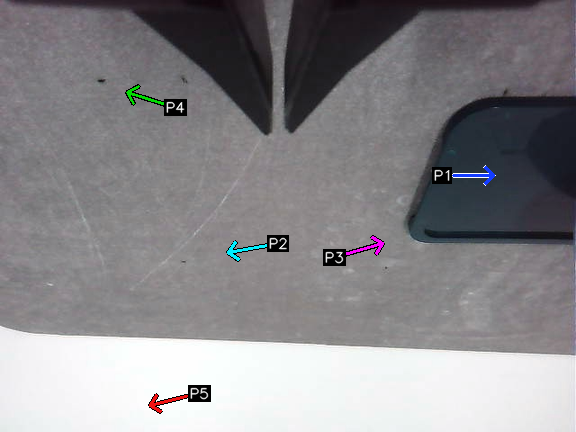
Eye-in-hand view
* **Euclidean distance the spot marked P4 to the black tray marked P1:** 26.8 centimeters.
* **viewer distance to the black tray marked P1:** 30.7 centimeters.
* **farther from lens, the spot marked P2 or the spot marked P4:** The spot marked P2.
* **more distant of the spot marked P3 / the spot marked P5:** The spot marked P5.
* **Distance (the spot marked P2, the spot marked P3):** 16.2 centimeters.
